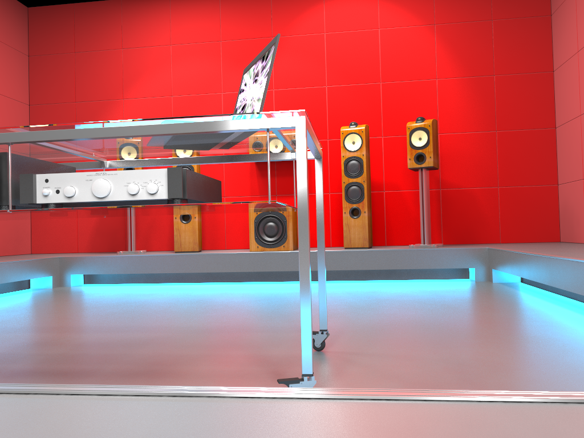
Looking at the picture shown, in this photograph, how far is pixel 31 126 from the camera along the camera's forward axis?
1.27 meters

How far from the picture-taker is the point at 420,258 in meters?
3.79

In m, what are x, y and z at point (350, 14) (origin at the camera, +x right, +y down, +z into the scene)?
(0.54, -1.90, 4.70)

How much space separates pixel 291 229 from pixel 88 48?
2.84 meters

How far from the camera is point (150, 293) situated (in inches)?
139

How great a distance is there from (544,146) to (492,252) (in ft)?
4.74

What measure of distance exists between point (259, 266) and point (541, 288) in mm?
1982

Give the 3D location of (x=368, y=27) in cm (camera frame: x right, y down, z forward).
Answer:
(70, -177, 467)

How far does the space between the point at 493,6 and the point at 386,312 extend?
3404 millimetres

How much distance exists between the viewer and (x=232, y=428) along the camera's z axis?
1.32 feet

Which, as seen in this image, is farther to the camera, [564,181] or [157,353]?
[564,181]

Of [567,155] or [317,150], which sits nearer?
[317,150]

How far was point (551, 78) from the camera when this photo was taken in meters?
4.45

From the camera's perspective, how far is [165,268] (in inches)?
160

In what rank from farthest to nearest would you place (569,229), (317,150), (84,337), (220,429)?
(569,229), (84,337), (317,150), (220,429)

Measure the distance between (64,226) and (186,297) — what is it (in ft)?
7.89

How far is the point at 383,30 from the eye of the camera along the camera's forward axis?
15.3 ft

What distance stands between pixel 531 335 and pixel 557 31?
3.50 metres

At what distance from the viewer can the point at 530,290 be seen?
10.4ft

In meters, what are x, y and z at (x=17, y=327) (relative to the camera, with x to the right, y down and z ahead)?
(-1.26, 0.50, 2.33)

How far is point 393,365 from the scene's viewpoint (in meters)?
1.50

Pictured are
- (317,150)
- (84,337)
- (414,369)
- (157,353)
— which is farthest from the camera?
(84,337)

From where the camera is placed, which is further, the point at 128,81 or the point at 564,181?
the point at 128,81
